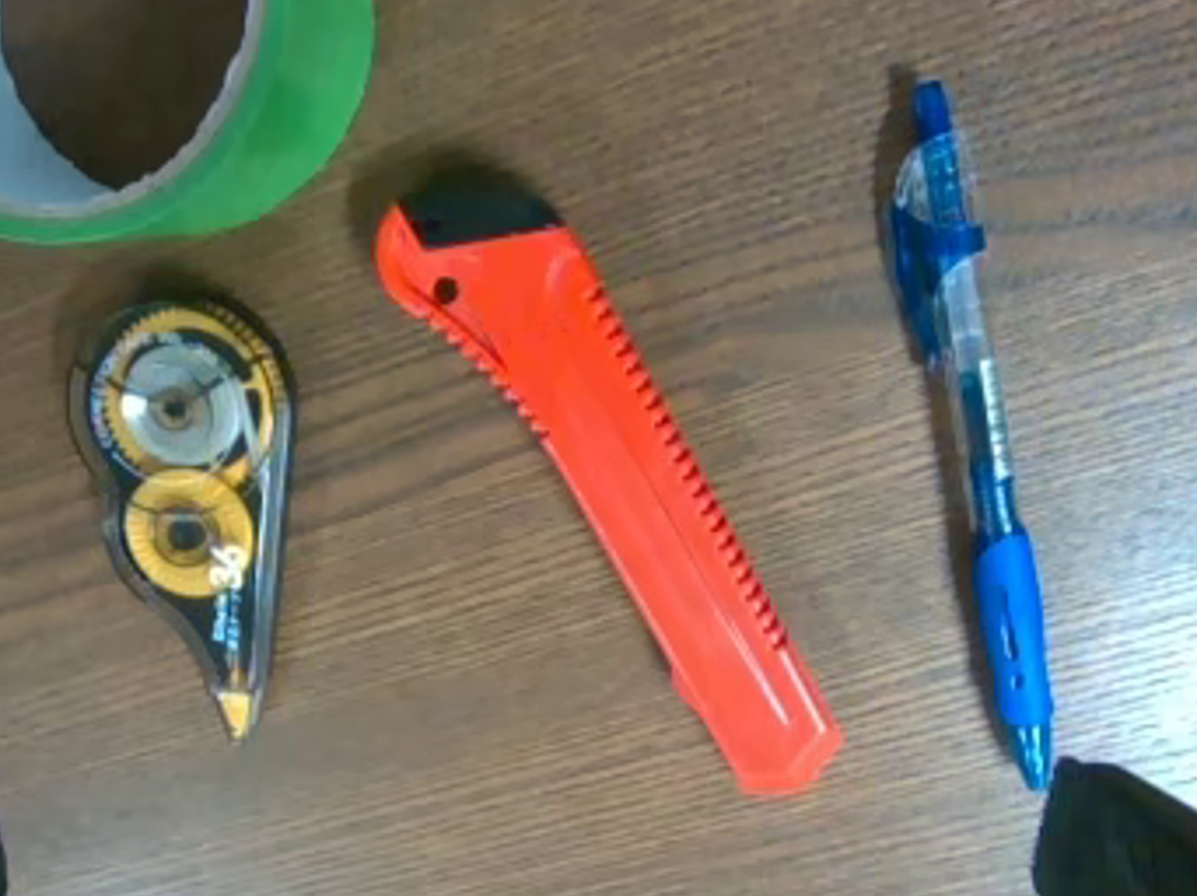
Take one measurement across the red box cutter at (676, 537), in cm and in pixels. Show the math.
Actual size ~ 14.4 cm
Edge pixels: (427, 188), (831, 755)
Size in pixels = sqrt((831 - 427)**2 + (755 - 188)**2) = 696 px
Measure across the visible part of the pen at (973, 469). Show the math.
Actual size ~ 13.9 cm
Edge pixels: (913, 97), (1023, 778)
Size in pixels = sqrt((1023 - 913)**2 + (778 - 97)**2) = 690 px
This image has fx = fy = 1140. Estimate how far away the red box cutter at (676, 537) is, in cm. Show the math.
Distance from the camera = focal length * actual size / size in pixels = 1140 * 14.4 / 696 = 23.6 cm
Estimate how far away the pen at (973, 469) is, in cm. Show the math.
Distance from the camera = focal length * actual size / size in pixels = 1140 * 13.9 / 690 = 23.0 cm
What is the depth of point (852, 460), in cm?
23.3
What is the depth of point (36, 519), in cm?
26.3
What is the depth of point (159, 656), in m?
0.265
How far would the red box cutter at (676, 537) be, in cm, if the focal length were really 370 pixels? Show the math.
Distance from the camera = focal length * actual size / size in pixels = 370 * 14.4 / 696 = 7.7 cm
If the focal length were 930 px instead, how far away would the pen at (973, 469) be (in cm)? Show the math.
Distance from the camera = focal length * actual size / size in pixels = 930 * 13.9 / 690 = 18.7 cm
